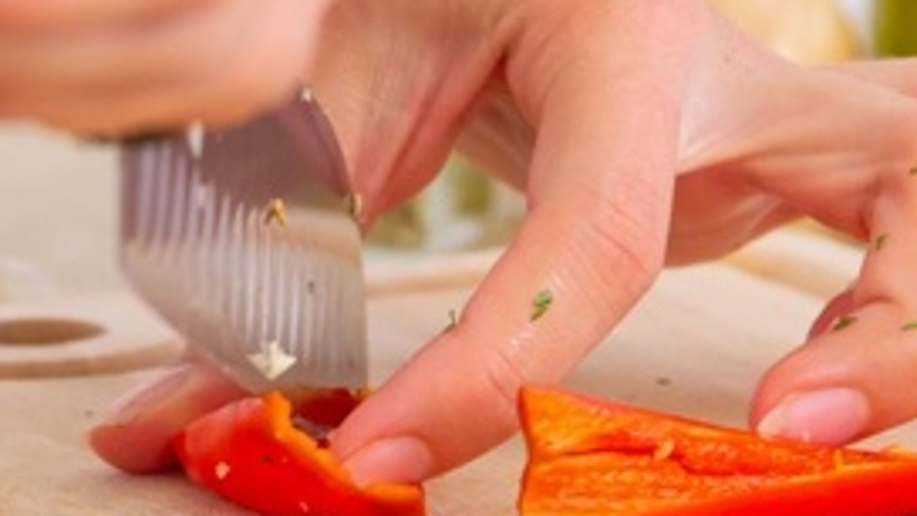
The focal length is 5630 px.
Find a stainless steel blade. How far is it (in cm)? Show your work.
Pixel: (251, 247)
Edge pixels: (183, 133), (332, 386)
Span in pixels = √((332 - 183)² + (386 - 133)²) = 294 px
Actual span ≈ 4.6 cm
Distance = focal length × actual span / span in pixels = 5630 × 4.6 / 294 = 88.1 cm
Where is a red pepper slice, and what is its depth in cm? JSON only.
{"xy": [702, 483], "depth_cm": 85.5}
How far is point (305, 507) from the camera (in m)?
0.860
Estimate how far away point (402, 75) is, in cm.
92.8
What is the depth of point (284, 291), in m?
0.888
